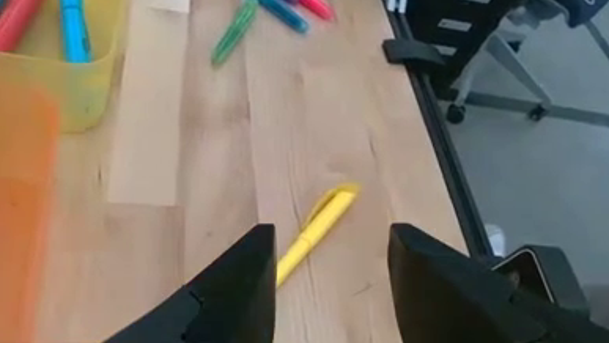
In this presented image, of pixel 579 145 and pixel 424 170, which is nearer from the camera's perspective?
pixel 424 170

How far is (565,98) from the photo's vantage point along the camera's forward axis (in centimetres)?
212.8

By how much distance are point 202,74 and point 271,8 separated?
11.7 centimetres

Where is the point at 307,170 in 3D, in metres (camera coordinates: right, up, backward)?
(0.002, 0.001, -0.361)

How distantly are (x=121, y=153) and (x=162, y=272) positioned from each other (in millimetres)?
86

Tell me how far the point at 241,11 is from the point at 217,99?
0.110 metres

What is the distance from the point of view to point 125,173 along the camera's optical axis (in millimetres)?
313

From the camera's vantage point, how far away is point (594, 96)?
221.1 centimetres

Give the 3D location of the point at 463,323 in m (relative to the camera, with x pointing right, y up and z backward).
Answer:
(0.022, -0.021, -0.073)

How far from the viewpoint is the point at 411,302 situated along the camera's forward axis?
0.304 ft

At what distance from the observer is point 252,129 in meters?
0.368

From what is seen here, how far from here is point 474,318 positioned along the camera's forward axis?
0.069 metres

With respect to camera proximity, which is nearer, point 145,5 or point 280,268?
point 280,268

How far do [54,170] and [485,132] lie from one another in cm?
172.2

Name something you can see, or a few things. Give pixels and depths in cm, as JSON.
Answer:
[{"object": "yellow marker", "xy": [315, 227], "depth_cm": 32.2}]

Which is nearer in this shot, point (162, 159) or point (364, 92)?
point (162, 159)

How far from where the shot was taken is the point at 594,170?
1.892m

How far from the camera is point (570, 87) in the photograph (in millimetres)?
2194
